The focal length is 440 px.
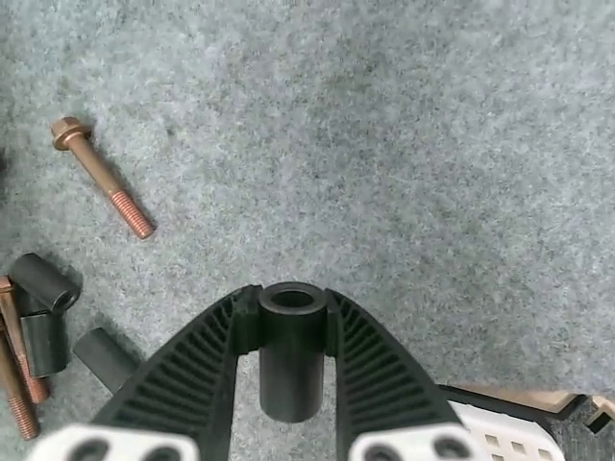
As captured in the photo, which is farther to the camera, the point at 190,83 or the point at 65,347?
the point at 65,347

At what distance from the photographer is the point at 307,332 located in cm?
12.0

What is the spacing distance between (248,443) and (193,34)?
20.9cm

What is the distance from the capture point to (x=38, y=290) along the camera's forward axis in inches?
9.02

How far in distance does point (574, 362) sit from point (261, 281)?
14.4 centimetres

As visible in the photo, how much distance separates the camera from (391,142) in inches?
8.02

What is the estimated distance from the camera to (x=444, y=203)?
0.200m

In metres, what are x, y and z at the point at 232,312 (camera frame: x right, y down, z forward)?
(-0.019, 0.024, 0.118)

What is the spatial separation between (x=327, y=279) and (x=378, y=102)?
3.44 inches

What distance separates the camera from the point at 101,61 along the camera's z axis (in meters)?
0.232

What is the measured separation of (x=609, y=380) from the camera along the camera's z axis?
186 mm

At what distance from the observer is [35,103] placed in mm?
241

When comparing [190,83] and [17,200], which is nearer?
[190,83]

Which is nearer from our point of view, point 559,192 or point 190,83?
point 559,192

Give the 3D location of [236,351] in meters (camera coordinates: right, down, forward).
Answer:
(-0.017, 0.033, 0.114)

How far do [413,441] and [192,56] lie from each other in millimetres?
204

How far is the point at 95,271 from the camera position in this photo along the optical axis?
0.782 feet

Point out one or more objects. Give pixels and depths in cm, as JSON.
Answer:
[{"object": "black sleeve", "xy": [292, 370], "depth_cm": 12.4}]
